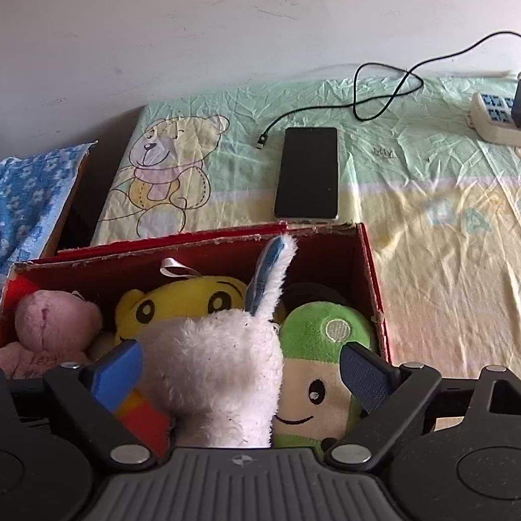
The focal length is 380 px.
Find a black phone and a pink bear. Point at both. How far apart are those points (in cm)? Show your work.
Black phone: pixel (308, 172), depth ~ 44.7 cm
Pink bear: pixel (50, 323), depth ~ 24.1 cm
Difference in the image plane ~ 26.2 cm
Depth difference = 44.7 - 24.1 = 20.6 cm
Total distance = sqrt(difference in the image plane**2 + depth difference**2) = sqrt(26.2**2 + 20.6**2) = 33.3 cm
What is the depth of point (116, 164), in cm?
75.8
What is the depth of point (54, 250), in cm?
51.1
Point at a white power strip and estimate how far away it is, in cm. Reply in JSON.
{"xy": [503, 131], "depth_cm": 41.5}
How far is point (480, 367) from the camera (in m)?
0.290
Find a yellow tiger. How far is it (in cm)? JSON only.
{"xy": [186, 300], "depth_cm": 25.3}
